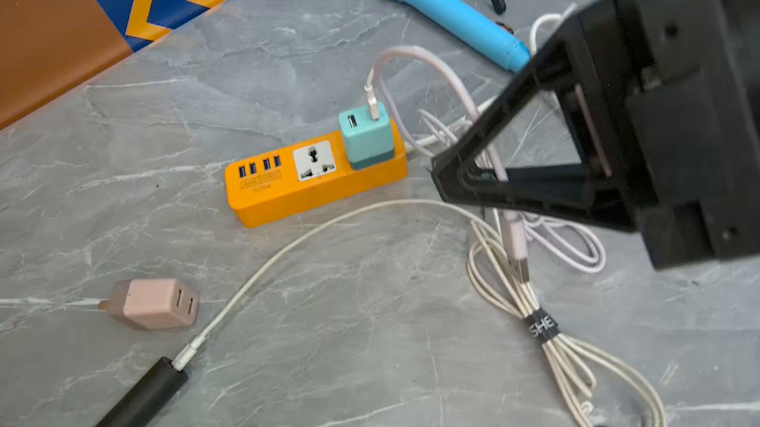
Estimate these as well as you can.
the teal adapter aperture needed: 4.0 cm
3D dist the orange power strip @ (x=279, y=184) to the teal adapter @ (x=370, y=148): 8.7 cm
